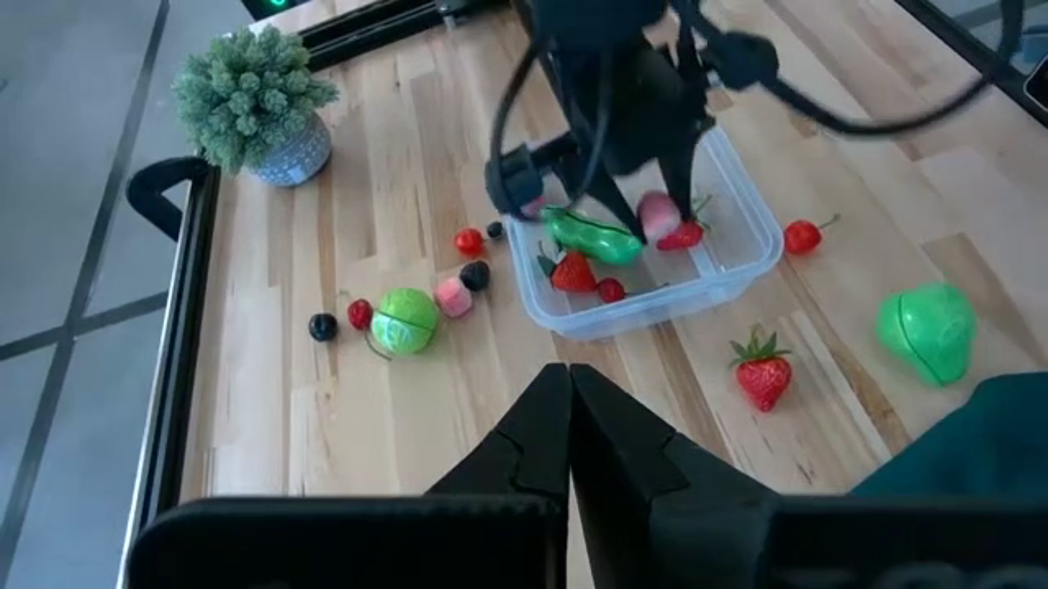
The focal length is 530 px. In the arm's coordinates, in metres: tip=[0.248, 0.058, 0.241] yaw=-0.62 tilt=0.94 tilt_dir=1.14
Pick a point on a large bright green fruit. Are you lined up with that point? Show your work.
Large bright green fruit: pixel (927, 328)
Going straight down, the gripper lands at: (653, 549)
Error right in the image ≈ 0.171 m
Error up in the image ≈ 0.105 m
Image right, in the arm's axes = (cos(yaw), sin(yaw)) = (cos(-0.62), sin(-0.62)) = (0.814, -0.581)
Image up, in the arm's axes = (-sin(yaw), cos(yaw)) = (0.581, 0.814)
Move = error right × image right + error up × image up = 0.171 × (0.814, -0.581) + 0.105 × (0.581, 0.814) = (0.200, -0.014) m
Goal = tip + move = (0.248, 0.058) + (0.200, -0.014) = (0.448, 0.044) m
Length of the move = √(0.200² + (-0.014)²) = 0.200 m
Lined up (within 0.02 m)? 0.200 ≥ 0.02, so no
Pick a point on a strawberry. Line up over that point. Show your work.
Strawberry: pixel (572, 272)
Going straight down, the gripper lands at: (653, 549)
Error right in the image ≈ -0.038 m
Error up in the image ≈ 0.198 m
Image right, in the arm's axes = (cos(yaw), sin(yaw)) = (cos(-0.62), sin(-0.62)) = (0.814, -0.581)
Image up, in the arm's axes = (-sin(yaw), cos(yaw)) = (0.581, 0.814)
Move = error right × image right + error up × image up = -0.038 × (0.814, -0.581) + 0.198 × (0.581, 0.814) = (0.084, 0.183) m
Goal = tip + move = (0.248, 0.058) + (0.084, 0.183) = (0.332, 0.241) m
Length of the move = √(0.084² + 0.183²) = 0.201 m
Lined up before the move (within 0.02 m)? 0.201 ≥ 0.02, so no
